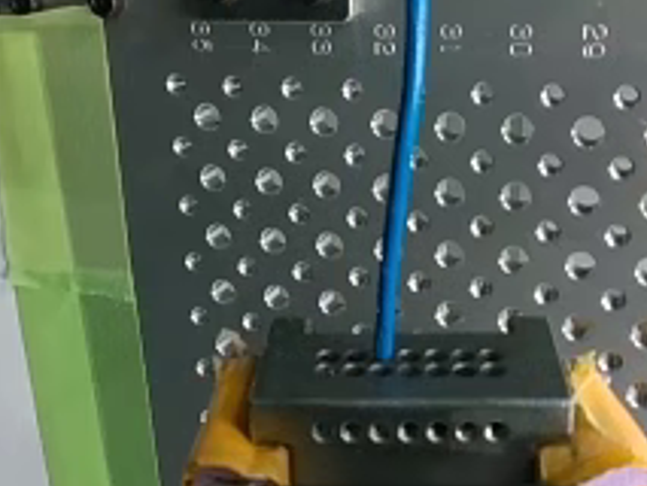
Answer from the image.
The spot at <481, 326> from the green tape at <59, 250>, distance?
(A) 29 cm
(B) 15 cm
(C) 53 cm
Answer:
(B)
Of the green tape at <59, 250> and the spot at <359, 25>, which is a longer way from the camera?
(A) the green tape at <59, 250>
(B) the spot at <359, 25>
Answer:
(A)
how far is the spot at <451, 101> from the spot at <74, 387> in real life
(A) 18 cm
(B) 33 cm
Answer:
(A)
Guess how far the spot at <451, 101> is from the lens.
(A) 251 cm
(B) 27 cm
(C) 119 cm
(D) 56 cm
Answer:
(B)
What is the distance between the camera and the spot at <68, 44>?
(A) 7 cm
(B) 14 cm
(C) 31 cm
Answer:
(C)
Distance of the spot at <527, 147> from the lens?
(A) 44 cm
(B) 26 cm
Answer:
(B)
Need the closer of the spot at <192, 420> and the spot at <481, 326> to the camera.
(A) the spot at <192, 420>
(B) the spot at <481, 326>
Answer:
(B)
